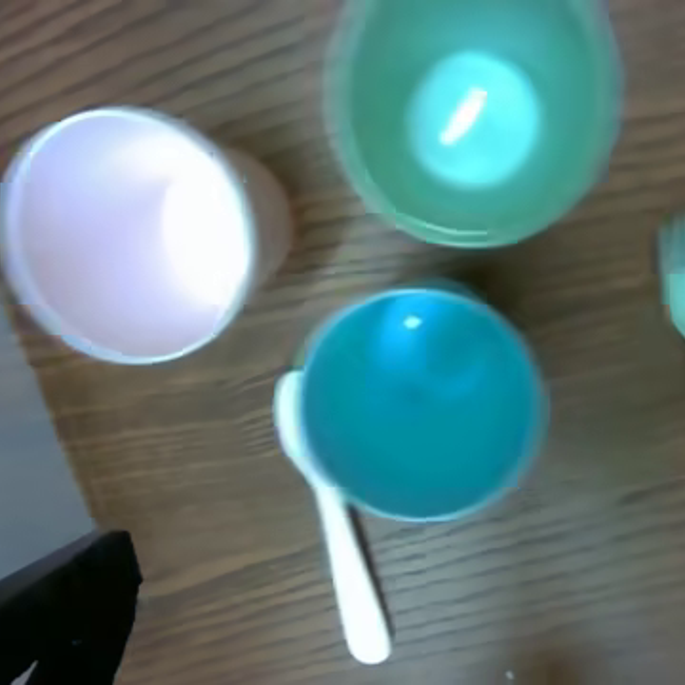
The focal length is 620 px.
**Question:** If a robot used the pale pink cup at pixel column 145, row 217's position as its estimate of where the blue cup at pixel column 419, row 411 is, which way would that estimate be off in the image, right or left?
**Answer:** left

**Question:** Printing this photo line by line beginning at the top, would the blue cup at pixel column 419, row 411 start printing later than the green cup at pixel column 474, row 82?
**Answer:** yes

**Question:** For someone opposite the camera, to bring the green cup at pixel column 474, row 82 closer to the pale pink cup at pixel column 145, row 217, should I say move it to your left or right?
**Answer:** right

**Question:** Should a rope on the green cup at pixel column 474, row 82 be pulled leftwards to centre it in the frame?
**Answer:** yes

